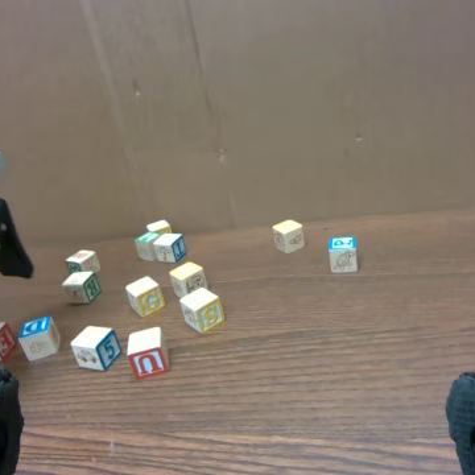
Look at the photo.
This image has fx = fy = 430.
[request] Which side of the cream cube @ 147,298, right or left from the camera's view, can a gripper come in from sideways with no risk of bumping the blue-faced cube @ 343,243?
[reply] left
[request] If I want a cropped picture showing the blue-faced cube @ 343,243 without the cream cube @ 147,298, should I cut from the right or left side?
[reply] left
